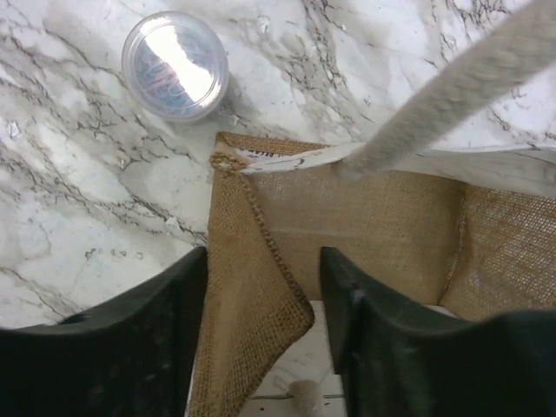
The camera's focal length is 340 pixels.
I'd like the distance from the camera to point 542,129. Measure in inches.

11.8 inches

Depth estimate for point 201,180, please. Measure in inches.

10.2 inches

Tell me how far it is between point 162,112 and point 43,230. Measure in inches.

5.4 inches

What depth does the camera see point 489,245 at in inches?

9.4 inches

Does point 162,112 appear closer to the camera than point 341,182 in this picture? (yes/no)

Yes

